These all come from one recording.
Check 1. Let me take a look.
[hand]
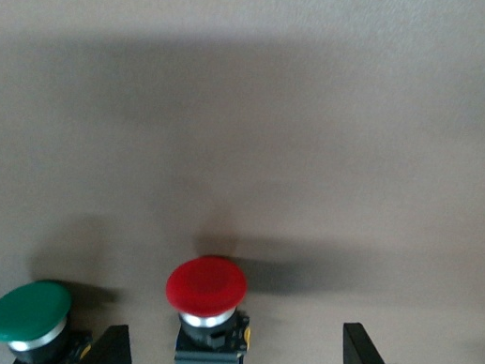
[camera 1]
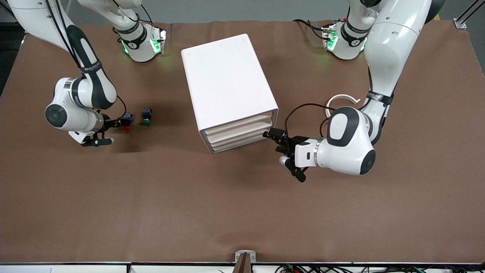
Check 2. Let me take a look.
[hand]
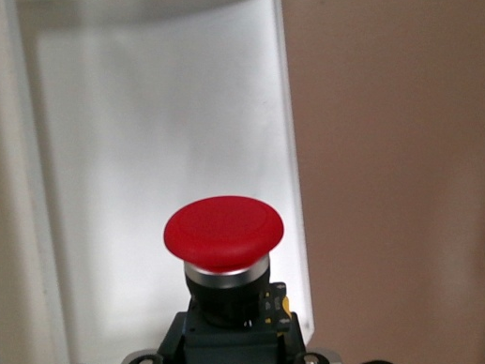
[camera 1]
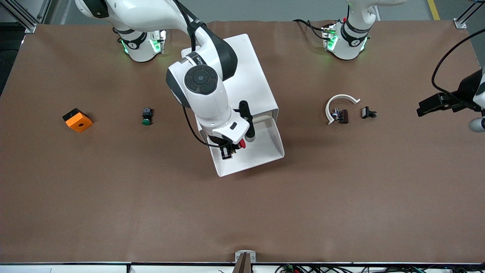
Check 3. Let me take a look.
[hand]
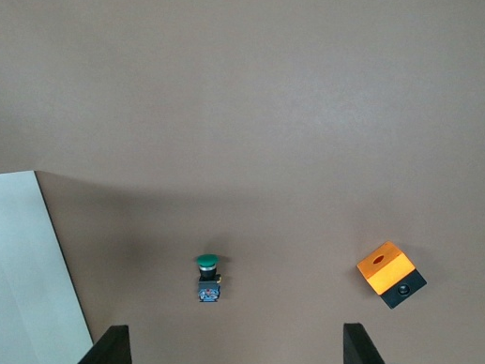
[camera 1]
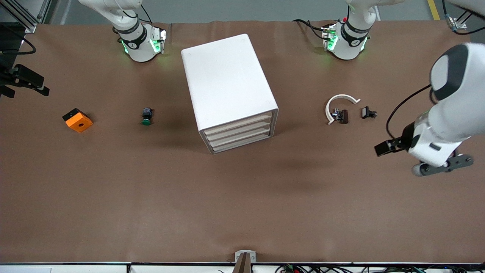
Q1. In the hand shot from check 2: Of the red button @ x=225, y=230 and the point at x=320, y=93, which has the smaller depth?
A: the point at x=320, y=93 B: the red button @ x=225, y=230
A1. B

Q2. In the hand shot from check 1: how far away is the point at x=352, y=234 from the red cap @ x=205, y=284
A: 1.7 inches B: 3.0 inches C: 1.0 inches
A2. B

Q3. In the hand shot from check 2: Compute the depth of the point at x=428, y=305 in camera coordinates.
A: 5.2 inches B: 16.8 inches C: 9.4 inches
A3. B

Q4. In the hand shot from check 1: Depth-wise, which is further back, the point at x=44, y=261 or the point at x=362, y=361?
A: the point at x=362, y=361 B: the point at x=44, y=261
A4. B

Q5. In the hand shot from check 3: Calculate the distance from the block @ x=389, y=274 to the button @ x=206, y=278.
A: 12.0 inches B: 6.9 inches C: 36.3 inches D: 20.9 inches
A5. A

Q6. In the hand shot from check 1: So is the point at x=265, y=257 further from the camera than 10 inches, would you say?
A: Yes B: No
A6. B

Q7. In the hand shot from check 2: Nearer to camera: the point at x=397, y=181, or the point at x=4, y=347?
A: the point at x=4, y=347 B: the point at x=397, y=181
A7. A

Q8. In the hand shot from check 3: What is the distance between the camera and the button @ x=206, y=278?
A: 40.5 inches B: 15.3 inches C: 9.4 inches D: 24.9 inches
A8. D

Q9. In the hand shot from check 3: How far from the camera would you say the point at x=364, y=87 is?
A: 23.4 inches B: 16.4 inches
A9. A

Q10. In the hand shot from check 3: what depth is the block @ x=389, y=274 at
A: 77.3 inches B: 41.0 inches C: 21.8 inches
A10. C

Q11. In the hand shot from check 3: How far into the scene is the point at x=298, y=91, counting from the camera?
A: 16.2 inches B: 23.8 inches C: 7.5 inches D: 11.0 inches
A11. B

